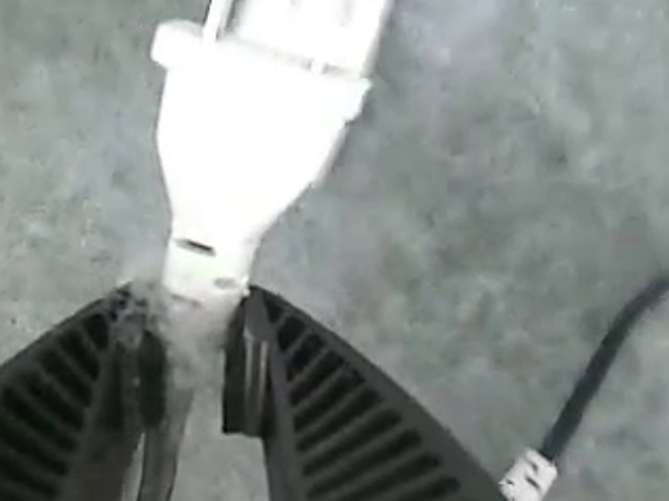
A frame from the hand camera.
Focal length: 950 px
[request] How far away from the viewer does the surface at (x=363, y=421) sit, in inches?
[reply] 4.2
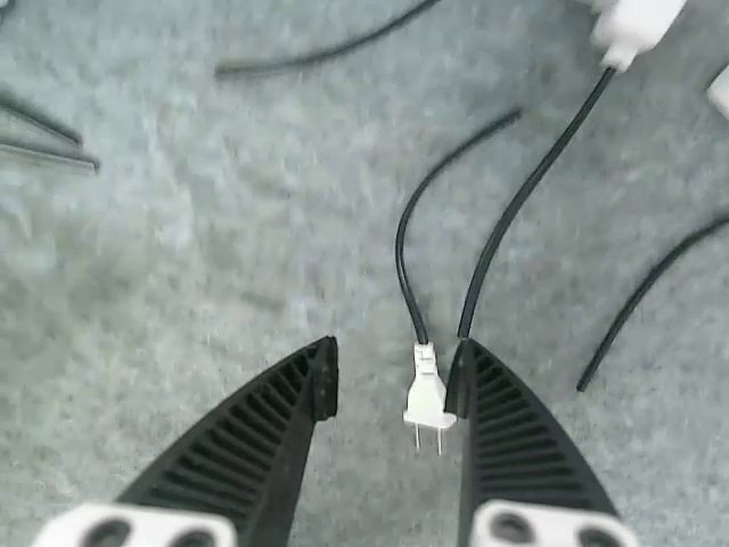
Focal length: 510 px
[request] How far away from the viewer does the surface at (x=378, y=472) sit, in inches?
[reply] 10.4
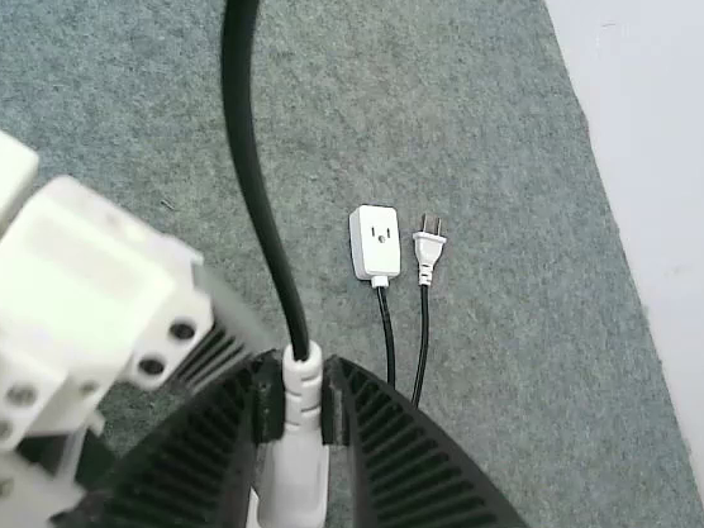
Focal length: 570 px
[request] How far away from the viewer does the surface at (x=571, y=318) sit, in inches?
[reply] 18.8
